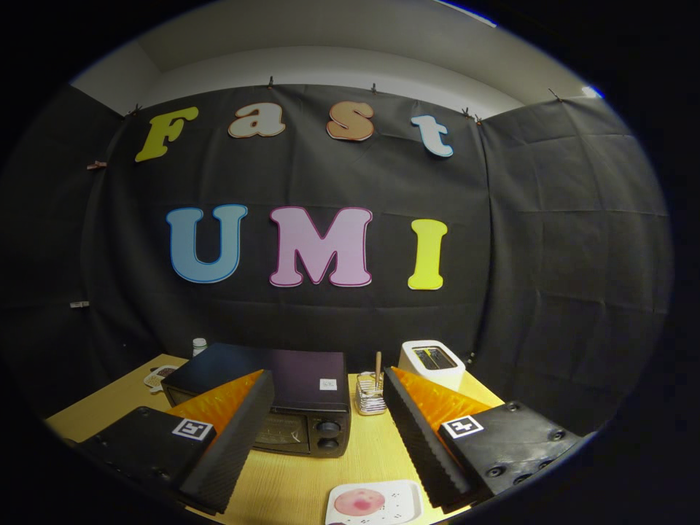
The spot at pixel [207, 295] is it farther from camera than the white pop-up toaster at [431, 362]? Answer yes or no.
Yes.
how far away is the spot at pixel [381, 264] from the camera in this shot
Close to 0.876m.
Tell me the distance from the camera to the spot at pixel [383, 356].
Estimated at 0.864m.
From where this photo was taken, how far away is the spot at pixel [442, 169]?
I'd say 0.964m.
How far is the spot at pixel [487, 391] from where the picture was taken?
Estimated at 0.501m.
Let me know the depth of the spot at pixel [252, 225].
0.789m.
